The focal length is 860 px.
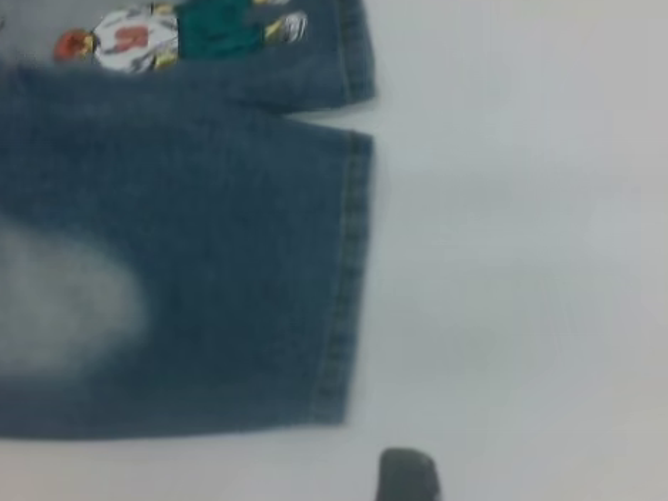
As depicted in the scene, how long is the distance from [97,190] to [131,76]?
3.62 inches

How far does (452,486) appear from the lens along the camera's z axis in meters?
0.429

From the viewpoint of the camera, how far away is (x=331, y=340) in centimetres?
47.2

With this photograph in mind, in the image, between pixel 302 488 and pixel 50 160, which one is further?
pixel 50 160

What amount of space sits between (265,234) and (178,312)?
2.70 inches

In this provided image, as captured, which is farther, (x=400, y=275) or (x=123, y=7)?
(x=123, y=7)

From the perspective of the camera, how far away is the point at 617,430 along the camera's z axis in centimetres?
43.3

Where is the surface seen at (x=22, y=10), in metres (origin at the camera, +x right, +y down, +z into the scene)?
(-0.225, -0.173, 0.634)

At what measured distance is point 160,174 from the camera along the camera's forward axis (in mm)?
539

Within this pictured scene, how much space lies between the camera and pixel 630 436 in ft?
1.415

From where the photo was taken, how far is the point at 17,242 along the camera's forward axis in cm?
52.6

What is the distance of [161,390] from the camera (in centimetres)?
46.9

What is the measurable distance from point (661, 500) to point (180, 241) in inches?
11.60

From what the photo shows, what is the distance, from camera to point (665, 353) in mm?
450

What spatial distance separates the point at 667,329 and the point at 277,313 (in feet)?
0.681

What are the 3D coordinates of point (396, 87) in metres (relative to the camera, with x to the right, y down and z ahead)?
(0.040, -0.104, 0.558)

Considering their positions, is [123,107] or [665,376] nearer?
[665,376]

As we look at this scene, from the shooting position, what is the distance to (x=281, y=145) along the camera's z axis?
1.774 feet

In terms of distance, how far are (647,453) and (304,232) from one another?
21.9 centimetres

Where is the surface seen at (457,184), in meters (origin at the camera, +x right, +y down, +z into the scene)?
(0.073, -0.039, 0.515)

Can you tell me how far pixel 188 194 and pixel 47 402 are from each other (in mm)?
148
